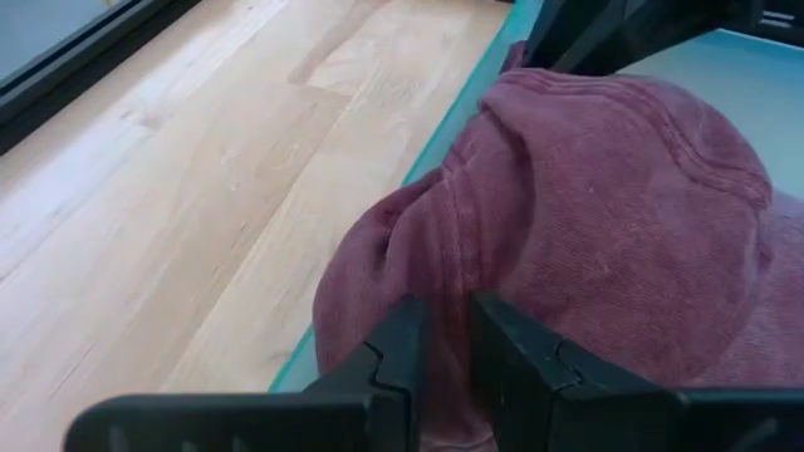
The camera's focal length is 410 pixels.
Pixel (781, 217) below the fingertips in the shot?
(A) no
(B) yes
A
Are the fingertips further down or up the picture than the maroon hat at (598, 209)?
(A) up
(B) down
B
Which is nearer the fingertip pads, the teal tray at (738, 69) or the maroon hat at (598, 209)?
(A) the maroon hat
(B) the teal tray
A
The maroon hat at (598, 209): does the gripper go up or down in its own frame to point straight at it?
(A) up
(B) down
A
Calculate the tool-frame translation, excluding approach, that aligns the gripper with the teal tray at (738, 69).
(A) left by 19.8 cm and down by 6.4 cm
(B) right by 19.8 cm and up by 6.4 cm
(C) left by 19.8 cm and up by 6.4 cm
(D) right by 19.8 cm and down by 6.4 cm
B
